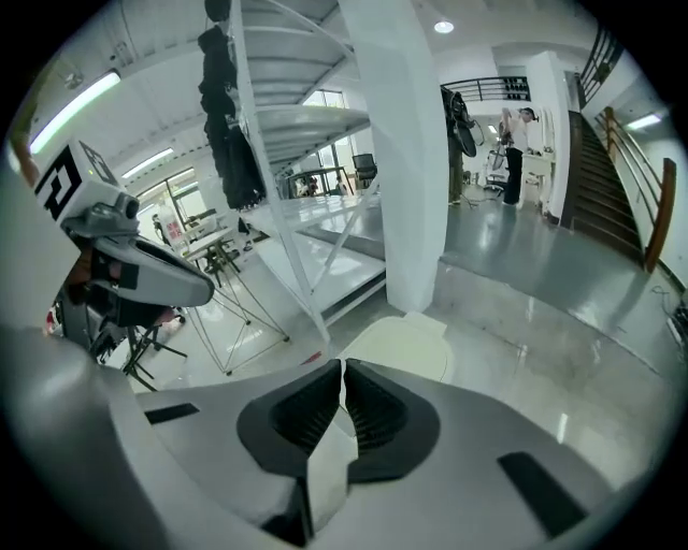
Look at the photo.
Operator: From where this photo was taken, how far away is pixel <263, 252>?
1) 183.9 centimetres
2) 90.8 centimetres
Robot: 1
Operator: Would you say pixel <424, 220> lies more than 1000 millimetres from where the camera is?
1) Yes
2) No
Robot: 2
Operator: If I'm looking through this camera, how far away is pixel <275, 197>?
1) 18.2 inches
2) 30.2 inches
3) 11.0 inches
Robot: 1
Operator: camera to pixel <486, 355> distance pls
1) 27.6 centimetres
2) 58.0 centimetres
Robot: 2
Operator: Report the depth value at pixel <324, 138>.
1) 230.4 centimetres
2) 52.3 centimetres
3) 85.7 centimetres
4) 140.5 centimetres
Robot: 3
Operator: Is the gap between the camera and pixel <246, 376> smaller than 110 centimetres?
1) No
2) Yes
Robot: 2
